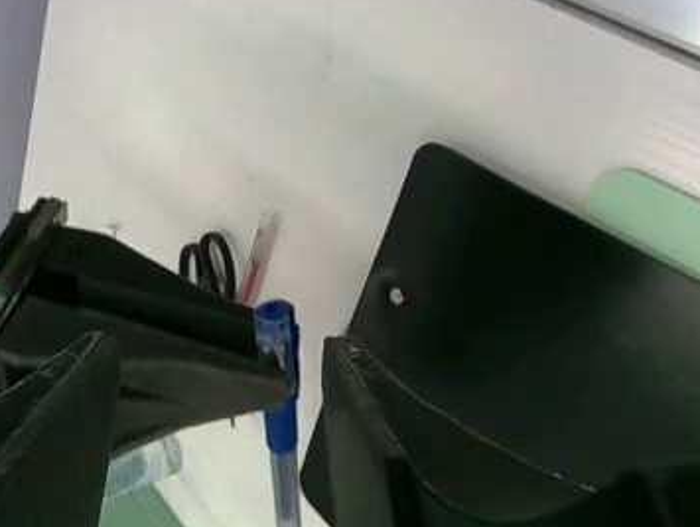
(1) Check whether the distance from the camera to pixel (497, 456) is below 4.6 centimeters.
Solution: no
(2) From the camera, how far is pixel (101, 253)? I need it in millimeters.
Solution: Somewhere near 227 millimeters.
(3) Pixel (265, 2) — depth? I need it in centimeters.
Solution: It's 41.4 centimeters away.
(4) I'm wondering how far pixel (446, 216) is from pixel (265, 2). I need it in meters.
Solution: Around 0.163 meters.
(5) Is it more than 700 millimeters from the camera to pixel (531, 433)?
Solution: no
